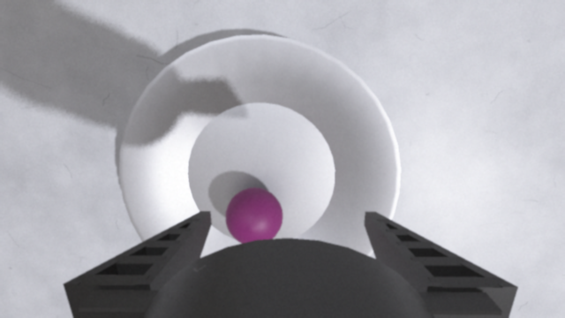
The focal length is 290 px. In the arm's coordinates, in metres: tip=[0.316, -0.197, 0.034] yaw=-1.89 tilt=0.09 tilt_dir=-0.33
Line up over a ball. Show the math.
Ball: pixel (253, 215)
Where the gripper would land: (287, 160)
Gap right in the image: about -0.021 m
Gap up in the image: about -0.027 m
Image right, in the arm's axes = (cos(yaw), sin(yaw)) = (cos(-1.89), sin(-1.89)) = (-0.314, -0.949)
Image up, in the arm's axes = (-sin(yaw), cos(yaw)) = (0.949, -0.314)
Move = gap right * image right + gap up * image up = -0.021 * (-0.314, -0.949) + (-0.027) * (0.949, -0.314) = (-0.019, 0.028) m
New position = tip + move = (0.316, -0.197) + (-0.019, 0.028) = (0.297, -0.169) m
Distance to move = sqrt((-0.019)^2 + 0.028^2) = 0.034 m
Already lined up (within 0.02 m)? 0.034 >= 0.02, so no
